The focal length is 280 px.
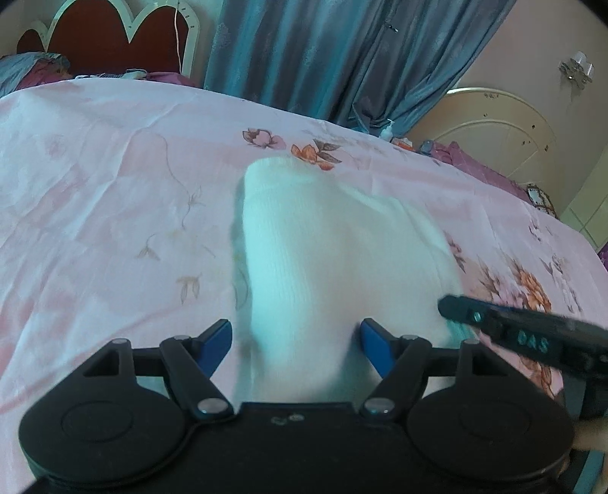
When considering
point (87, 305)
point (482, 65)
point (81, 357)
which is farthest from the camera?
point (482, 65)

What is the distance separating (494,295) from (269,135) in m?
0.34

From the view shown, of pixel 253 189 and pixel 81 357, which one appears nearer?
pixel 81 357

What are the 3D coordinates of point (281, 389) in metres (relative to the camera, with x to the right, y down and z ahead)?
(-0.008, 0.062, 0.123)

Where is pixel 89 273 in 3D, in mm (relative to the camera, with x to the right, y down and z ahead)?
(-141, 10, 154)

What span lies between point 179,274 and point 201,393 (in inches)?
5.08

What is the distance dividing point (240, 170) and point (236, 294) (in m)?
0.14

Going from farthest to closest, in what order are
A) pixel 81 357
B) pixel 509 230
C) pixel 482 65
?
pixel 482 65
pixel 509 230
pixel 81 357

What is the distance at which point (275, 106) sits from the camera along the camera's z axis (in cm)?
134.6

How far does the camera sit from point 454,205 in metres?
0.38

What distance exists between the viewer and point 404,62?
3.805 feet

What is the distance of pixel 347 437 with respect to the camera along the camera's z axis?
50 millimetres

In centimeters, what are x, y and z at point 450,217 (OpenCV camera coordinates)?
(21.1, -5.6, 35.0)

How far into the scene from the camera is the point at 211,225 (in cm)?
21.6

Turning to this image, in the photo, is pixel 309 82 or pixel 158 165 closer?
pixel 158 165

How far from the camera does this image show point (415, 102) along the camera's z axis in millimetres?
1283

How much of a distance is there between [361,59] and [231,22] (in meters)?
0.67

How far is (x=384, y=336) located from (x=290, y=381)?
1.90 inches

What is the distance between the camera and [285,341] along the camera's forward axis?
13.3 centimetres

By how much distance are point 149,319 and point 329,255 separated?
117mm

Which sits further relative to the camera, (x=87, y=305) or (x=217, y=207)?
(x=217, y=207)

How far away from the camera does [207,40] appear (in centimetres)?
106.2

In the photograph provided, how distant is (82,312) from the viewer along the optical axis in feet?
0.45
